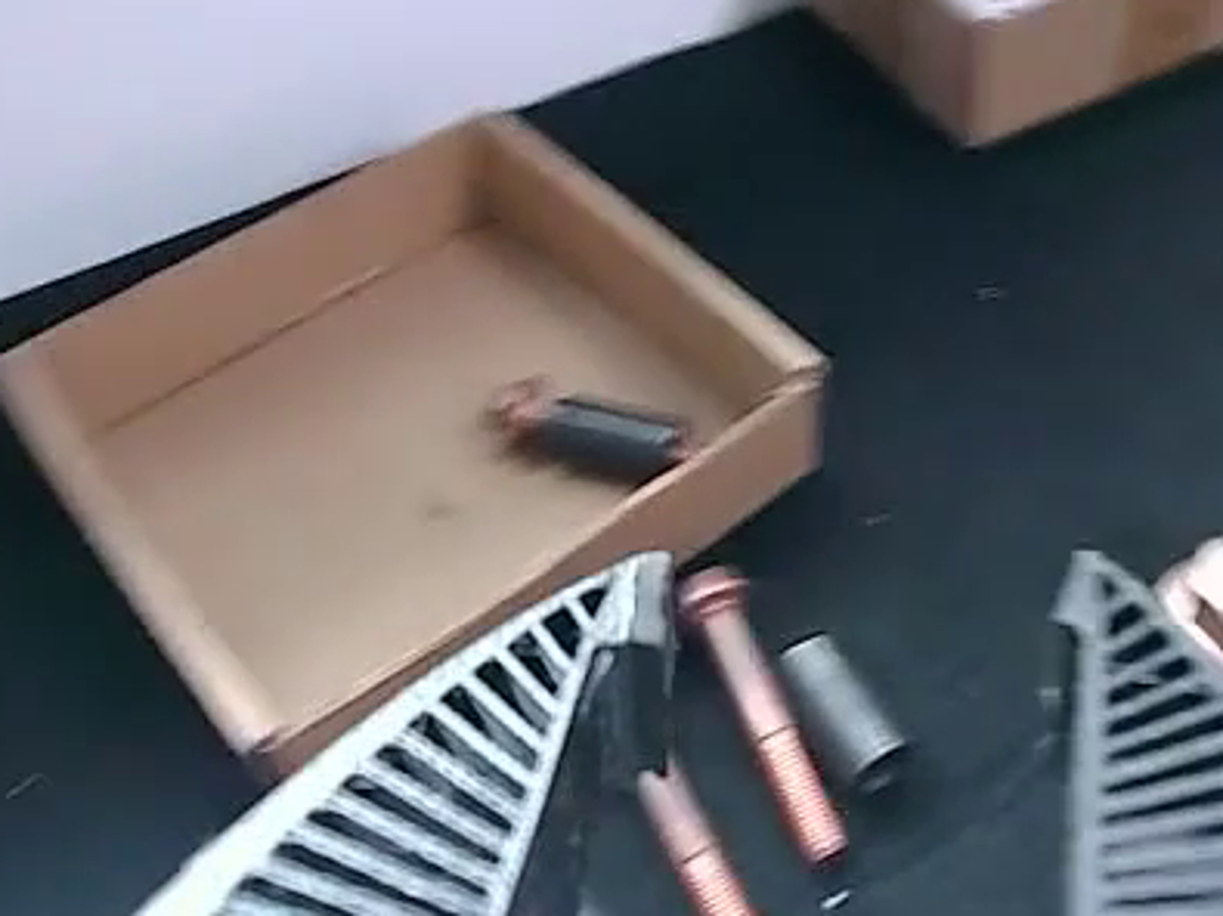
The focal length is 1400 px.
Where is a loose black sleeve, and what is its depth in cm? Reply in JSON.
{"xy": [843, 707], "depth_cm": 31.8}
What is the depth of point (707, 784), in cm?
31.6
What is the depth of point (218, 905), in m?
0.09
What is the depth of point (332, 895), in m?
0.09
